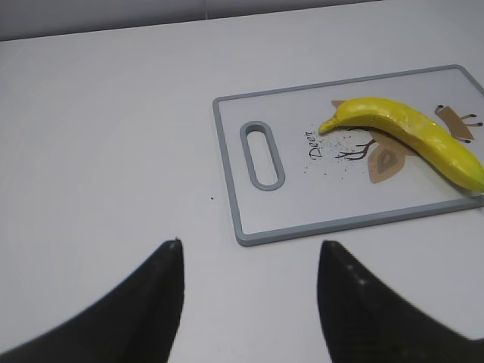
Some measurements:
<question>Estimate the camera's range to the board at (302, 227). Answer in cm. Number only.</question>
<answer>36.0</answer>
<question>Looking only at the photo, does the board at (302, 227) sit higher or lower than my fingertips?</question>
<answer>higher</answer>
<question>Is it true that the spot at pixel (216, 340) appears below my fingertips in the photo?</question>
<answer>yes</answer>
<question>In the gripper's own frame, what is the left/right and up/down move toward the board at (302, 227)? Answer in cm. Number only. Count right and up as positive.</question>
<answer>+5.4, -10.6</answer>
